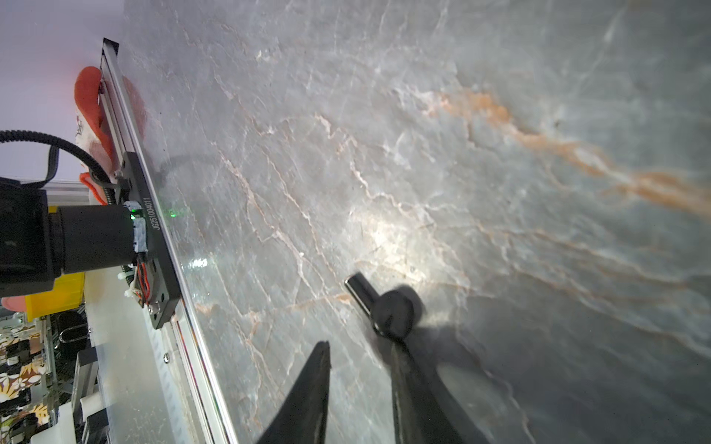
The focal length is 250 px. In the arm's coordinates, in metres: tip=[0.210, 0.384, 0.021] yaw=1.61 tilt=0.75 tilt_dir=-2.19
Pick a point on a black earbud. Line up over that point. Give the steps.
Black earbud: pixel (391, 311)
Going straight down, the gripper lands at: (374, 344)
Error right in the image ≈ 0.011 m
Error up in the image ≈ 0.018 m
Image right, in the arm's axes = (cos(yaw), sin(yaw)) = (cos(1.61), sin(1.61)) = (-0.039, 0.999)
Image up, in the arm's axes = (-sin(yaw), cos(yaw)) = (-0.999, -0.039)
Move = error right * image right + error up * image up = 0.011 * (-0.039, 0.999) + 0.018 * (-0.999, -0.039) = (-0.018, 0.010) m
Goal = tip + move = (0.210, 0.384) + (-0.018, 0.010) = (0.192, 0.394) m
Distance to move = sqrt((-0.018)^2 + 0.010^2) = 0.021 m
Lined up before moving (within 0.02 m)? 0.021 >= 0.02, so no
